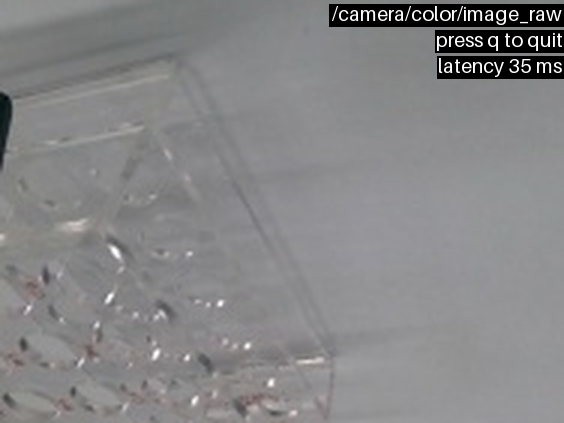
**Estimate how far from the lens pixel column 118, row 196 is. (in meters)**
~0.155 m

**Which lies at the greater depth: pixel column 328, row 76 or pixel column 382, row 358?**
pixel column 382, row 358

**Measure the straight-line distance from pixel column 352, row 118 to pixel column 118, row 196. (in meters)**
~0.080 m

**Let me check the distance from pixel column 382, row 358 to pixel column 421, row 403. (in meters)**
~0.041 m

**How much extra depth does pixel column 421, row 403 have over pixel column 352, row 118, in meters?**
~0.103 m

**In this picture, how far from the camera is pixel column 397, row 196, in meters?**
~0.220 m

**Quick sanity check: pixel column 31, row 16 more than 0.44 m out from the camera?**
no

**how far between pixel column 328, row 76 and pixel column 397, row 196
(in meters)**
~0.051 m

